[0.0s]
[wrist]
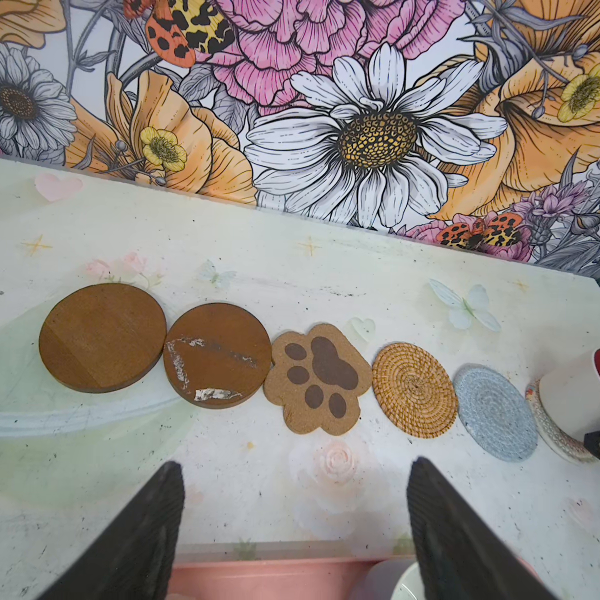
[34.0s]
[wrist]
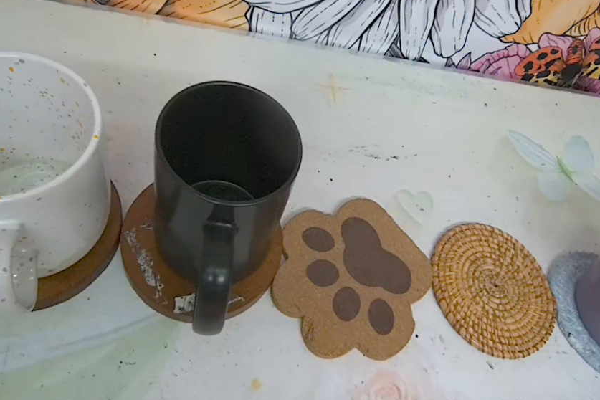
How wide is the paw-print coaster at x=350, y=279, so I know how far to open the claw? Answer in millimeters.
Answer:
117
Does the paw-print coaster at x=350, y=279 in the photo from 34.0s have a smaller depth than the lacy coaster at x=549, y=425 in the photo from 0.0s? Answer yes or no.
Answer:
yes
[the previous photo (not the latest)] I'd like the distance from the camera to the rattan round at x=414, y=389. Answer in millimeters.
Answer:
394
